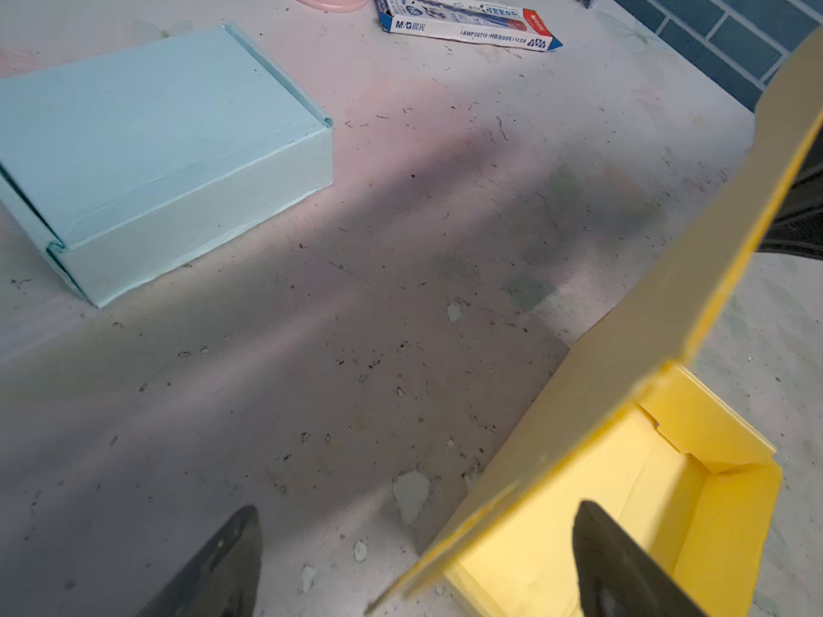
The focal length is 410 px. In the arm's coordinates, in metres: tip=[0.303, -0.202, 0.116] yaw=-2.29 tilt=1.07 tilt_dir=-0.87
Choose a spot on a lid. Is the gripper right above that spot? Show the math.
Lid: at (109, 133)
Going straight down, the gripper lands at: (344, 550)
Gap right in the picture ≈ -0.136 m
Gap up in the picture ≈ 0.165 m
Picture right, in the arm's axes = (cos(yaw), sin(yaw)) = (cos(-2.29), sin(-2.29)) = (-0.659, -0.752)
Picture up, in the arm's axes = (-sin(yaw), cos(yaw)) = (0.752, -0.659)
Move = gap right × picture right + gap up × picture up = -0.136 × (-0.659, -0.752) + 0.165 × (0.752, -0.659) = (0.214, -0.006) m
Goal = tip + move = (0.303, -0.202) + (0.214, -0.006) = (0.517, -0.208) m
Distance to move = √(0.214² + (-0.006)²) = 0.214 m
Lined up (within 0.02 m)? 0.214 ≥ 0.02, so no
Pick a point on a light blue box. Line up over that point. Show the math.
Light blue box: at (141, 151)
Going straight down, the gripper lands at: (344, 550)
Gap right in the picture ≈ -0.120 m
Gap up in the picture ≈ 0.158 m
Picture right, in the arm's axes = (cos(yaw), sin(yaw)) = (cos(-2.29), sin(-2.29)) = (-0.659, -0.752)
Picture up, in the arm's axes = (-sin(yaw), cos(yaw)) = (0.752, -0.659)
Move = gap right × picture right + gap up × picture up = -0.120 × (-0.659, -0.752) + 0.158 × (0.752, -0.659) = (0.198, -0.014) m
Goal = tip + move = (0.303, -0.202) + (0.198, -0.014) = (0.501, -0.216) m
Distance to move = √(0.198² + (-0.014)²) = 0.198 m
Lined up to begin with (within 0.02 m)? 0.198 ≥ 0.02, so no
